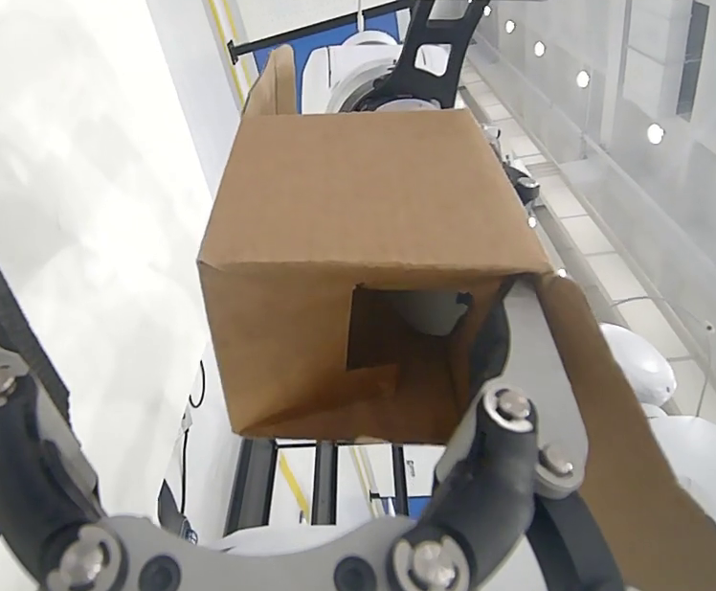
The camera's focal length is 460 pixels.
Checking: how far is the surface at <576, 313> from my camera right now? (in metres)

The depth is 0.11 metres.

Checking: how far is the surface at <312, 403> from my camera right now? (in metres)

The depth is 0.16 metres.

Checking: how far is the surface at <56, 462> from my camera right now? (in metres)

The depth is 0.07 metres.

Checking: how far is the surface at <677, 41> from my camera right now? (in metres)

The depth is 4.52 metres.

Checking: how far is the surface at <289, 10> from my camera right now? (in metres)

The depth is 2.64 metres.

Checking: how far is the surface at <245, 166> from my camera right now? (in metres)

The depth is 0.13 metres.

